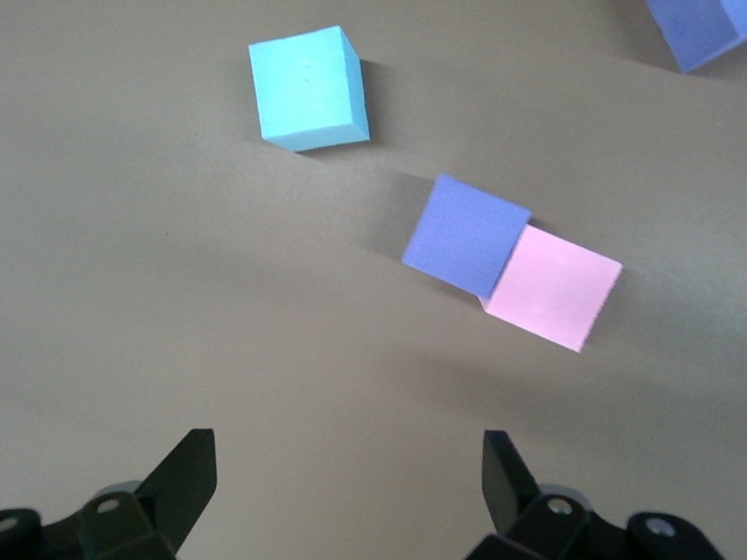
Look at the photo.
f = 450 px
> In the frame, which way do you look from the light blue foam block near (702, 29) to find the cube near (553, 288): down or up?
down
> are my fingertips right of the cube near (553, 288)?
nope
> What sideways direction in this view does the light blue foam block near (702, 29) need to be moved for it to be in line with the gripper?
left
